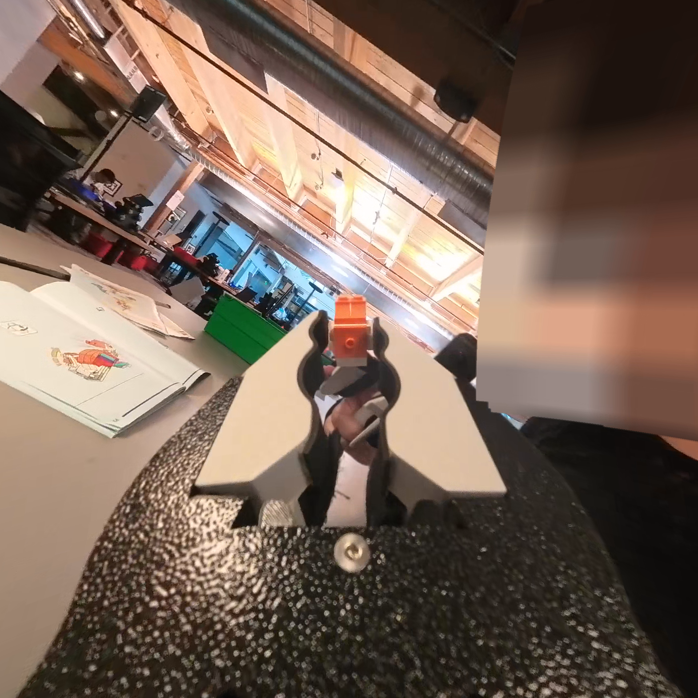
Query: Which of these is closer to the viewer: the orange-and-white lego chunk at (349, 334) or the spot at (482, 15)?
Result: The orange-and-white lego chunk at (349, 334)
Query: The spot at (493, 7) and the spot at (101, 201): which one is nearer to the camera?
Result: The spot at (493, 7)
Query: What's the depth of the spot at (148, 41) in this frame?
Result: 4.45 m
Query: Which of the spot at (437, 152) or the spot at (349, 172) is the shorter distance from the camera?
Result: The spot at (437, 152)
Query: Let me check the distance from the spot at (437, 152) to the orange-and-white lego chunk at (349, 334).
Result: 2.77 m
Query: Measure the straight-line distance from the spot at (61, 53) to the spot at (482, 15).
Result: 6.74 m
Query: Along the viewing direction, how far away is the spot at (61, 53)?
Result: 4.75 m
Query: How long would a straight line from the spot at (148, 41) to the spot at (349, 172) be?
Result: 3.70 m
